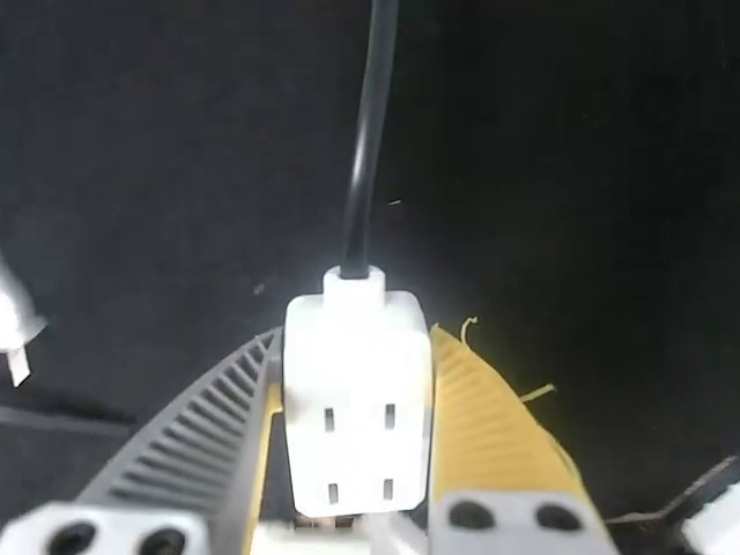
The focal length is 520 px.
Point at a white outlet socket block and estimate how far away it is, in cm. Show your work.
Location: (359, 346)
Opposite edges: (285, 393), (431, 389)
Size in the image = sqrt((431 - 285)**2 + (393 - 389)**2) = 146 px
True size ~ 3.2 cm
Depth = focal length * true size / size in the image = 520 * 3.2 / 146 = 11.4 cm
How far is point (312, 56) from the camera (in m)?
0.135
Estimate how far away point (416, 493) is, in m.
0.127
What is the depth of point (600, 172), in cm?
15.4
